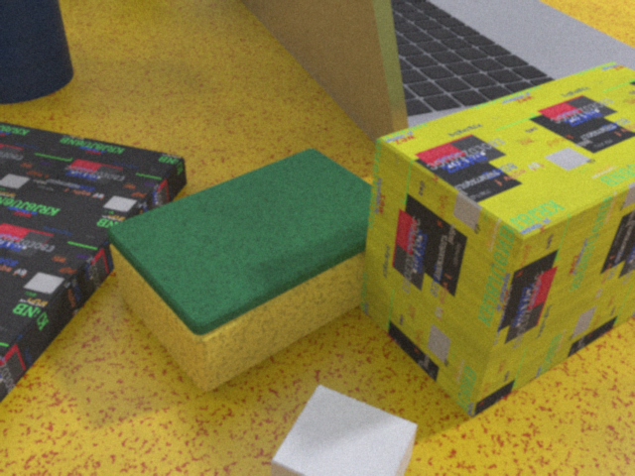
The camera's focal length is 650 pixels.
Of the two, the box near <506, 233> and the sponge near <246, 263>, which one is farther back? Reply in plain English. The sponge is more distant.
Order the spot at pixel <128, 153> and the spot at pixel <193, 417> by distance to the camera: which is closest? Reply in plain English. The spot at pixel <193, 417>, it seems.
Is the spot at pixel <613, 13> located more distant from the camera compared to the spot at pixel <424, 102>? Yes
